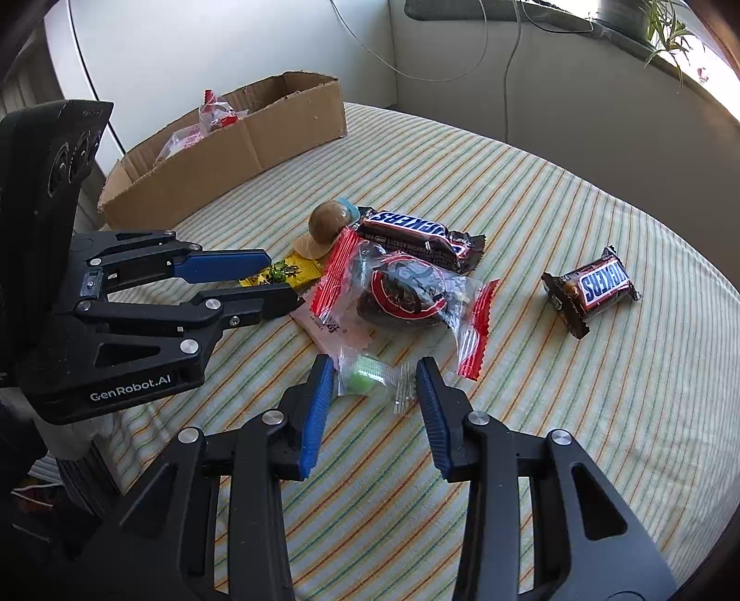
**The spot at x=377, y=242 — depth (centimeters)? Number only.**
14.7

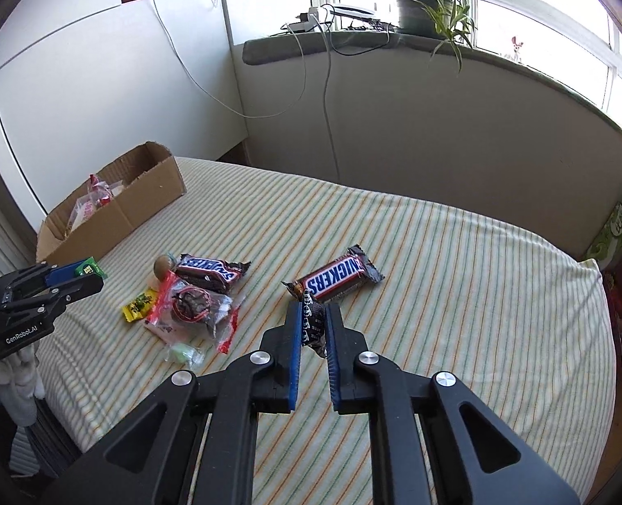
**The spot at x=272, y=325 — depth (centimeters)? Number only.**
19.3

